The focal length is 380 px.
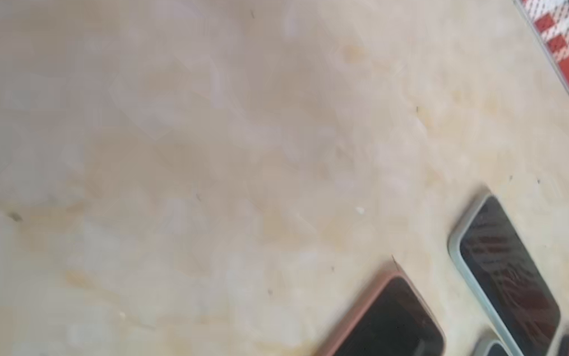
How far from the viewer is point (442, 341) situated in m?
0.260

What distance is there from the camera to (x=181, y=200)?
0.215 m

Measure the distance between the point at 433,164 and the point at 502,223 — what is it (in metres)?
0.082

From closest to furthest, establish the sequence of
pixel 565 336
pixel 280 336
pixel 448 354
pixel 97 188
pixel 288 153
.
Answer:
1. pixel 97 188
2. pixel 280 336
3. pixel 288 153
4. pixel 448 354
5. pixel 565 336

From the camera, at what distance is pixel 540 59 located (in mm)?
395

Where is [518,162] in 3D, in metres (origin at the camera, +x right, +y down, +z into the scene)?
(0.232, -0.014, 0.344)

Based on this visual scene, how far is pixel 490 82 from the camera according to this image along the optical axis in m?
0.345

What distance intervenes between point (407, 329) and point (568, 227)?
253mm

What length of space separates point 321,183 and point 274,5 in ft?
0.377

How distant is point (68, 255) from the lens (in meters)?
0.192

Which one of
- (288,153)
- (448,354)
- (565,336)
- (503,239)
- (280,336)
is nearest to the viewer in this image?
(280,336)

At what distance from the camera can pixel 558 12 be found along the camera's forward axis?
0.422m

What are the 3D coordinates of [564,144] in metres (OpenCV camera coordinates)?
(0.320, -0.036, 0.389)

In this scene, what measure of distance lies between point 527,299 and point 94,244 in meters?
0.330

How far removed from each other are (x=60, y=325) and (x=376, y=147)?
0.207 meters

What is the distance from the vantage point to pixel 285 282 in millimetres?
231

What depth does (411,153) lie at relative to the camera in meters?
0.288

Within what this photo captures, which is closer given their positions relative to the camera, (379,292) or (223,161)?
(223,161)

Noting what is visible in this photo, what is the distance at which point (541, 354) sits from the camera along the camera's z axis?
0.302 meters

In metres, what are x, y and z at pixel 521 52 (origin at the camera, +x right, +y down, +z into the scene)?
(0.257, -0.127, 0.379)

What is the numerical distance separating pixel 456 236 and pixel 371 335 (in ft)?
0.350

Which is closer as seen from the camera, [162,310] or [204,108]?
[162,310]

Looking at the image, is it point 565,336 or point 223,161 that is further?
point 565,336
